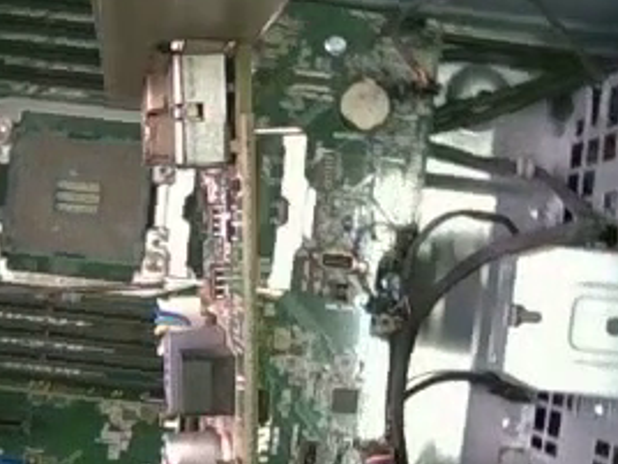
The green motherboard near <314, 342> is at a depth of 386 millimetres.
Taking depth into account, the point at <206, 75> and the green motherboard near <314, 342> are 275 millimetres apart.
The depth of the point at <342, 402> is 386 millimetres.
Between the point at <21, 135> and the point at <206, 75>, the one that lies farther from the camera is the point at <21, 135>.
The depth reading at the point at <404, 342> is 385 millimetres.
